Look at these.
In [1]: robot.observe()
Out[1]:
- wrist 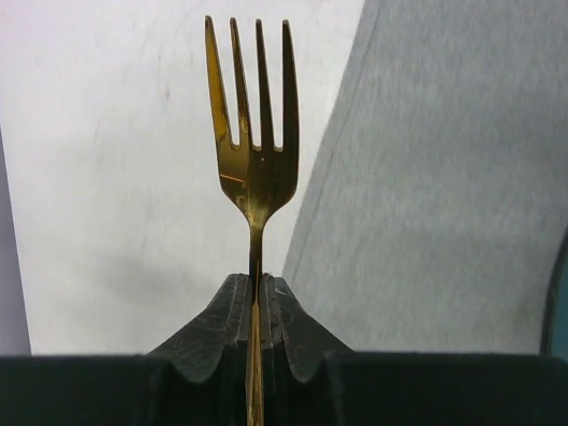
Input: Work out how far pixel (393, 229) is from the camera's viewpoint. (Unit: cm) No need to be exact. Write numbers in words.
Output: Twenty-five centimetres
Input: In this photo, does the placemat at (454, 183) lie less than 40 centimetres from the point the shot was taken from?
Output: Yes
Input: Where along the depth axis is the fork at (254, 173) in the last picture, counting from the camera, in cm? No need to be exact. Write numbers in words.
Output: Thirteen centimetres
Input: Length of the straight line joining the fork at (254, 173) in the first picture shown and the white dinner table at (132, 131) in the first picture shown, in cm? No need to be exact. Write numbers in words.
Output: Twenty-seven centimetres
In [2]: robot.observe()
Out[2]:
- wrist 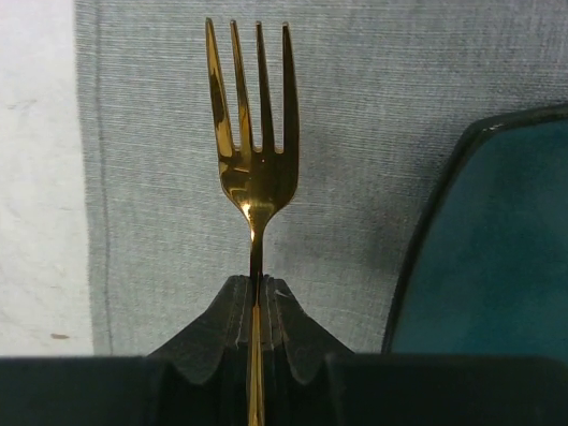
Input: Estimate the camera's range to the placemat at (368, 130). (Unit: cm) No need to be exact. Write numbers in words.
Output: Fourteen centimetres
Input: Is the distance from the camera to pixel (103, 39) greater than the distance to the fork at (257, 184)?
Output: Yes
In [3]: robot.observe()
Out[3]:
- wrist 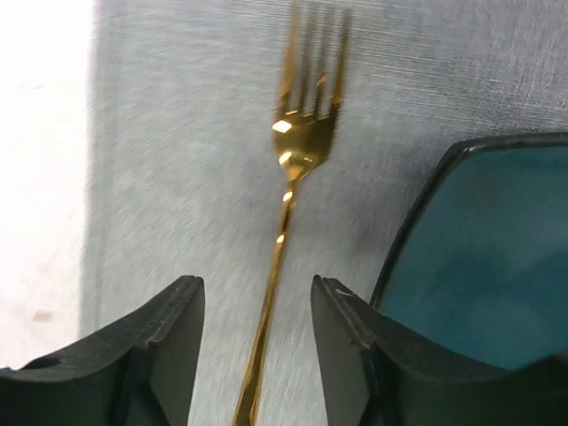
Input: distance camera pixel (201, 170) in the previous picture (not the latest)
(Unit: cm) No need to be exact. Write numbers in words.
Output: Sixteen centimetres
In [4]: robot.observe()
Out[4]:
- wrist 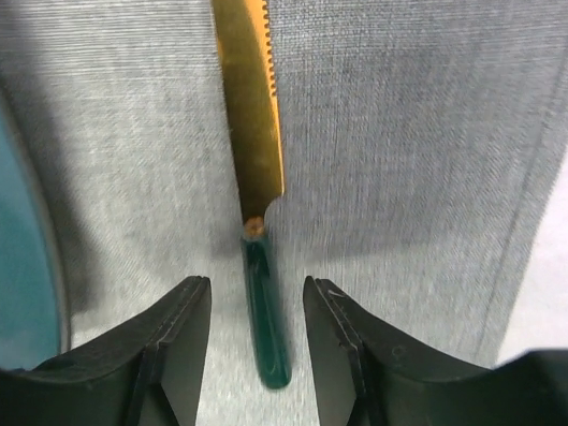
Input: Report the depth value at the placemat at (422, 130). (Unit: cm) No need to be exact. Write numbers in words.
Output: Fourteen centimetres
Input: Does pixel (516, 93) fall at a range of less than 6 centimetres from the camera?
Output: No
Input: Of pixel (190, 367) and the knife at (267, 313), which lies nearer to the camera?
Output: Pixel (190, 367)
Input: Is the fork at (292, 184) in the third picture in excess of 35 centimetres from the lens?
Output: No
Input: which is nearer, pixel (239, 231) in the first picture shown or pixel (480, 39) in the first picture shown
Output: Pixel (480, 39) in the first picture shown
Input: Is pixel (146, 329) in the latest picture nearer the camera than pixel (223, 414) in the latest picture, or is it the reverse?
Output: Pixel (146, 329) in the latest picture
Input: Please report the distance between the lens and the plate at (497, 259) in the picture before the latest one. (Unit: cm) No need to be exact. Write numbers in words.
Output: Sixteen centimetres
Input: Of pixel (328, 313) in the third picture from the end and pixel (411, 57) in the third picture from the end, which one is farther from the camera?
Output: Pixel (328, 313) in the third picture from the end
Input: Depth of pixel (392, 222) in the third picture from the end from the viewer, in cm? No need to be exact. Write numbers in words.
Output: Fifteen centimetres
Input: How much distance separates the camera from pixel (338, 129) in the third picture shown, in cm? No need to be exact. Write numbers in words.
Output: Sixteen centimetres
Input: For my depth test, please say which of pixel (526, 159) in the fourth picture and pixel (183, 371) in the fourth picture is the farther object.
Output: Pixel (526, 159) in the fourth picture
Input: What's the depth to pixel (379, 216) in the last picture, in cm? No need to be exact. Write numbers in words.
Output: Fifteen centimetres
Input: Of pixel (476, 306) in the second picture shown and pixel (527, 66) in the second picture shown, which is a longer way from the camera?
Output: Pixel (476, 306) in the second picture shown
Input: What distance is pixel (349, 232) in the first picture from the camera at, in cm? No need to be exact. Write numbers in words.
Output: Twenty-seven centimetres
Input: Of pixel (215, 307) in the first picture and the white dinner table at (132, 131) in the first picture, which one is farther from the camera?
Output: The white dinner table at (132, 131) in the first picture
